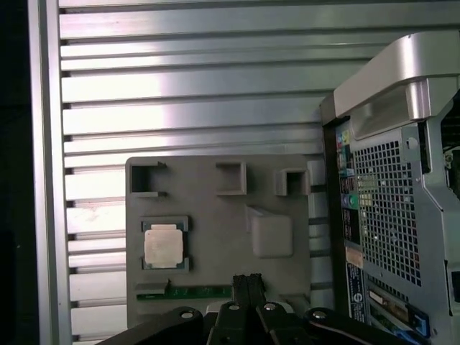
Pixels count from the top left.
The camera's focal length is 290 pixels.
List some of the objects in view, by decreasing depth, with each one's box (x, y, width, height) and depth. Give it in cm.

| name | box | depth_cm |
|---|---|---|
| green RAM module | [137, 285, 95, 16] | 32.3 |
| silver computer case | [321, 31, 139, 314] | 21.6 |

